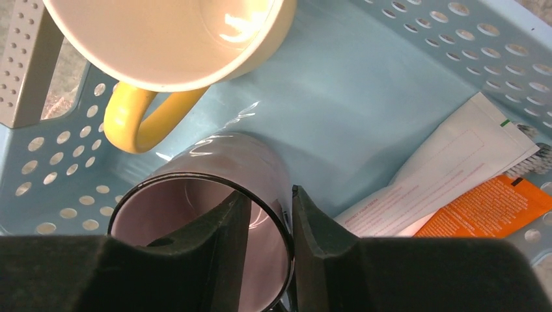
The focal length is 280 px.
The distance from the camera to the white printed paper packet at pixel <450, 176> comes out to 17.8 cm.
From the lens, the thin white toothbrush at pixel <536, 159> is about 17.1 cm away.
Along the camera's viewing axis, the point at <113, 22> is 10.5 cm out.
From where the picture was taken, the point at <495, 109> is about 17.9 cm away.
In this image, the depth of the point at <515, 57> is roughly 11.9 cm.
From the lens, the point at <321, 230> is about 8.4 cm away.
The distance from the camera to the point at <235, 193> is 12.4 cm.
